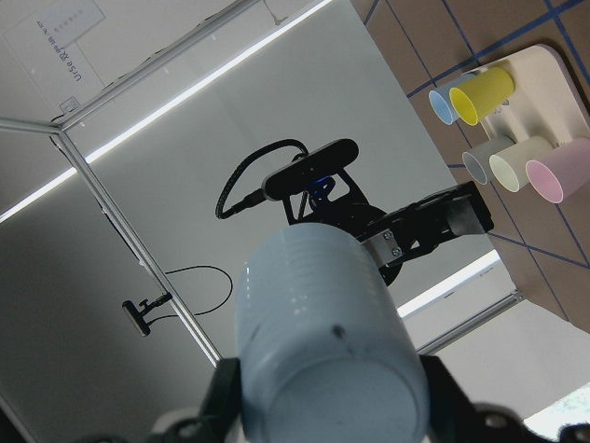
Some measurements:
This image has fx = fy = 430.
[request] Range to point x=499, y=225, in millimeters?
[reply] about 1178 mm
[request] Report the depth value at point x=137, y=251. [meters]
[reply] about 1.350 m
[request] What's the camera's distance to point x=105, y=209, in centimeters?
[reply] about 132.6 cm
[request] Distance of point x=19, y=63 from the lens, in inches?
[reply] about 99.2 in
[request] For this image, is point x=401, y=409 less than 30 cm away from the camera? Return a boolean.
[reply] true
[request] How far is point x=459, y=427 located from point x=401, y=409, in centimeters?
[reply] about 1.8 cm
